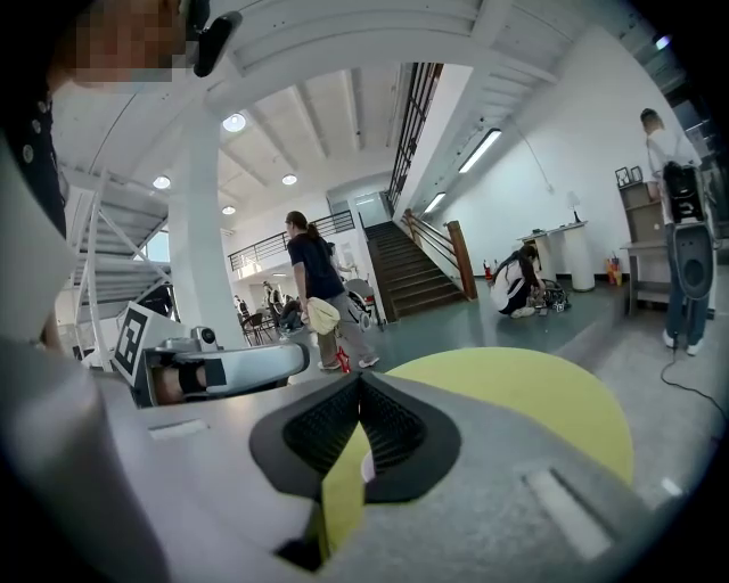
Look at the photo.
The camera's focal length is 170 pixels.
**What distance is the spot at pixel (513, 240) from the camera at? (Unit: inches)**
96.8 inches

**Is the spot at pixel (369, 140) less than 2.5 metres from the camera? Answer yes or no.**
No

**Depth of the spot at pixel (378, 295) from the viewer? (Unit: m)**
2.460 metres

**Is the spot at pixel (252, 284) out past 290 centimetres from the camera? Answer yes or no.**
Yes

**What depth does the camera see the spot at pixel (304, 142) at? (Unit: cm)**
503.6 centimetres

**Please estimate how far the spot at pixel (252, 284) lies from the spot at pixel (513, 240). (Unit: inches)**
349.0 inches

